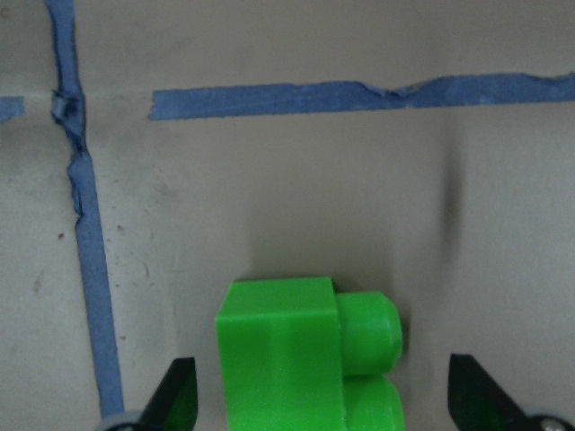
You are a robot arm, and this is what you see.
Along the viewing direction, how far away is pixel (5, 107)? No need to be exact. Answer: 15 cm.
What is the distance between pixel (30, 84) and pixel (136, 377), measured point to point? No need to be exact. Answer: 12 cm.
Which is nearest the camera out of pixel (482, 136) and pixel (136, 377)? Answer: Pixel (482, 136).
